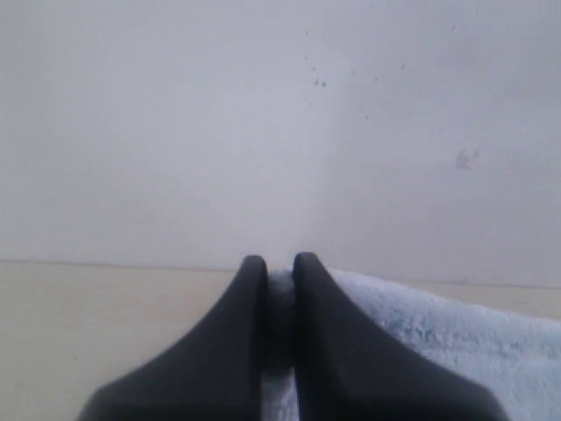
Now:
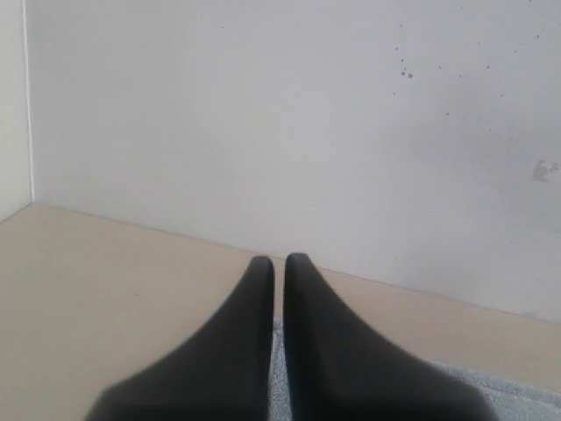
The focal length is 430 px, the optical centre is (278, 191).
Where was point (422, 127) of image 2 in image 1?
[343, 132]
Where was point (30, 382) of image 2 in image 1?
out of view
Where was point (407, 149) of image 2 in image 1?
[331, 155]
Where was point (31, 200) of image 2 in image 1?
out of view
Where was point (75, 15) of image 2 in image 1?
out of view
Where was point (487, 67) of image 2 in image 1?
[402, 66]
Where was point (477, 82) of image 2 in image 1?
[393, 82]
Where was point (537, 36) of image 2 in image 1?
[451, 30]
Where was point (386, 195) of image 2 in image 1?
[317, 198]
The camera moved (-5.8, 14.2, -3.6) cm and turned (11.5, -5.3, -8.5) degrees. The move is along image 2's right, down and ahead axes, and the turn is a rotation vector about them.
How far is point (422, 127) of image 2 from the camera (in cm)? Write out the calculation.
Match in image 1: (343, 132)
Lens distortion: small
Corrected for the turn = (343, 132) rotated by (-11.5, 5.3, 8.5) degrees = (386, 232)
Disparity in y = 232 - 127 = 105 px
Pixels from centre = 232 - 191 = 41 px
Depth = (focal length × move down - pixels from centre × move ahead) / disparity = (430 × 14.2 - 41 × (-3.6)) / 105 = (6106 - (-147.6)) / 105 = 6253.6 / 105 = 59.6 cm
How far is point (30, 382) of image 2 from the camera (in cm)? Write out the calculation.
Match in image 1: out of view, so can't triangulate
Estimated depth ≈ 43.2 cm
